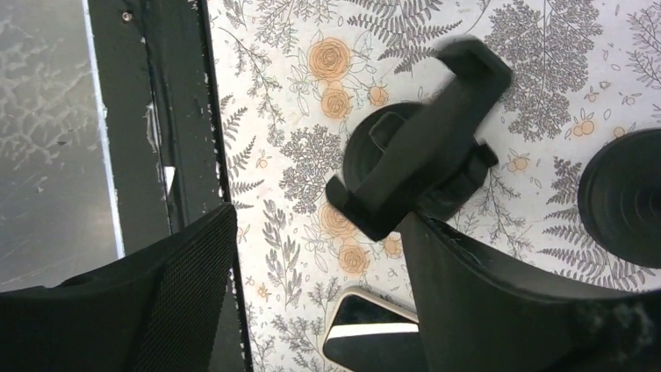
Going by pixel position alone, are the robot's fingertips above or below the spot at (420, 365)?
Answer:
Above.
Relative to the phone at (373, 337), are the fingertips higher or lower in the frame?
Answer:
Higher.
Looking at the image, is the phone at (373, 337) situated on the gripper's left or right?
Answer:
Right.
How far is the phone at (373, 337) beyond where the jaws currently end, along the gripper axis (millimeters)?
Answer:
About 20 millimeters.
